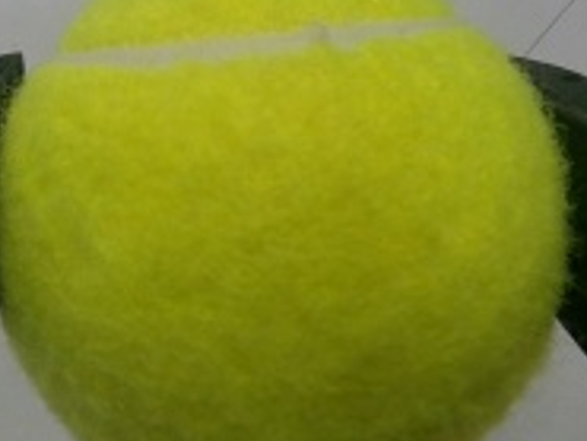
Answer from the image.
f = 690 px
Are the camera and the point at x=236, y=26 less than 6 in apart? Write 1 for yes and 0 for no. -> 1
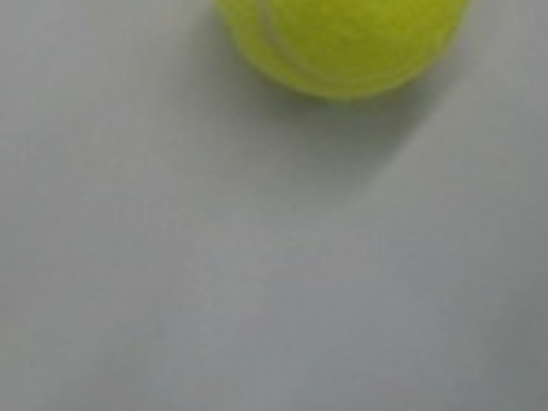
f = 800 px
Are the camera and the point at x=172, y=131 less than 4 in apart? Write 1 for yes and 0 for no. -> 0
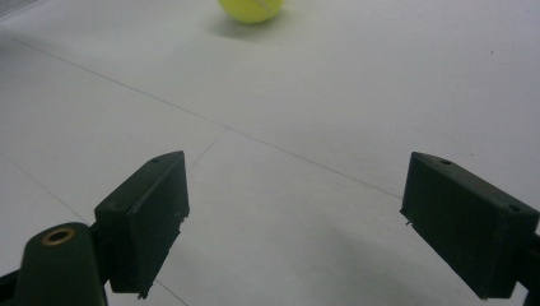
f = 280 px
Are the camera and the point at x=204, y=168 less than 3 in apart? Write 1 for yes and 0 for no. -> 0
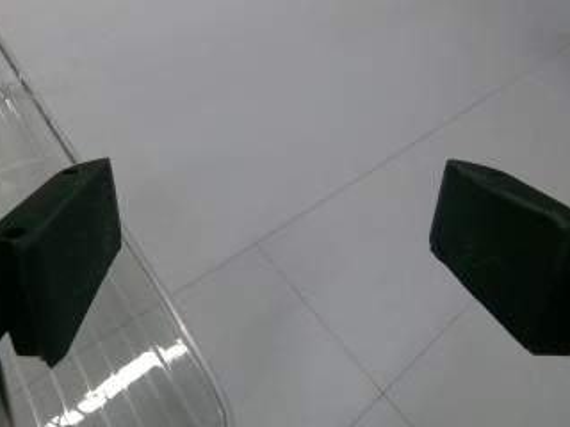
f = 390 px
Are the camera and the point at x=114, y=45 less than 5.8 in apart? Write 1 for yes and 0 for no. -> 0
